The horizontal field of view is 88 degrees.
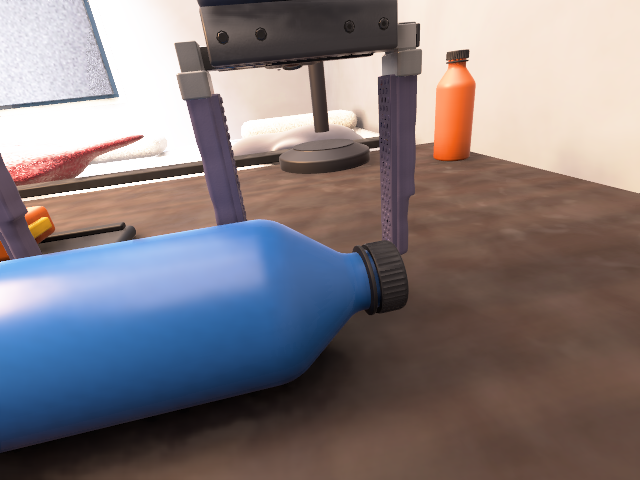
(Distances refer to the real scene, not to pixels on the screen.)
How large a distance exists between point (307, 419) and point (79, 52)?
2479 millimetres

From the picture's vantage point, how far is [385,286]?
136mm

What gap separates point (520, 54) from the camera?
0.641 m

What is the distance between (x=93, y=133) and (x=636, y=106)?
2521mm

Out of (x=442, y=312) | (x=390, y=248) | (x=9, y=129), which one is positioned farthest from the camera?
(x=9, y=129)

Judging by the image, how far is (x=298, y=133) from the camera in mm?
1020

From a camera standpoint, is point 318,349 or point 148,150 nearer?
point 318,349

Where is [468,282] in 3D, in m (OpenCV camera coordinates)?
(0.090, 0.026, 0.201)

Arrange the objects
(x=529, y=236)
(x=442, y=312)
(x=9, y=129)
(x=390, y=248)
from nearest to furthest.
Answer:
(x=390, y=248) < (x=442, y=312) < (x=529, y=236) < (x=9, y=129)

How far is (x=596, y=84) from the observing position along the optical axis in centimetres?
51.4

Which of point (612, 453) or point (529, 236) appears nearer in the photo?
point (612, 453)

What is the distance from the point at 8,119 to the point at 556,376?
2783 millimetres

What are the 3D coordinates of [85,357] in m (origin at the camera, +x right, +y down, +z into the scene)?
(-0.072, 0.036, 0.102)

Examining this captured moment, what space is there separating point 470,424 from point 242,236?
0.107m

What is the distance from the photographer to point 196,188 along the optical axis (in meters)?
0.484

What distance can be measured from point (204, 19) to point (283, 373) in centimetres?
13.7

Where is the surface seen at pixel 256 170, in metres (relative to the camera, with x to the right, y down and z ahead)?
(-0.106, -0.116, 0.555)

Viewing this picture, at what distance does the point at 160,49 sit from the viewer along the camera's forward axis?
1993 mm

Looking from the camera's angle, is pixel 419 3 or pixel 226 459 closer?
pixel 226 459

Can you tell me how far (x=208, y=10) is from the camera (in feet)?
0.417

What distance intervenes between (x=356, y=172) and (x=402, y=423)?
38.8 centimetres

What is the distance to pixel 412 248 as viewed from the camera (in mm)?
248

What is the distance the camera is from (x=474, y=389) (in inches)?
5.24
